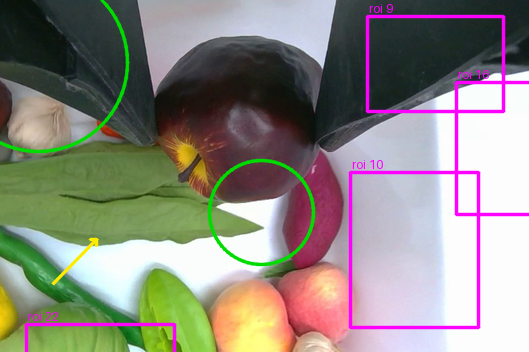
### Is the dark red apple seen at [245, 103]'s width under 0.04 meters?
no

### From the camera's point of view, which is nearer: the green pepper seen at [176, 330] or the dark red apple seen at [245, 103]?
dark red apple

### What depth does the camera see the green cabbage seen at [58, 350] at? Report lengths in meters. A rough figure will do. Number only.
0.22

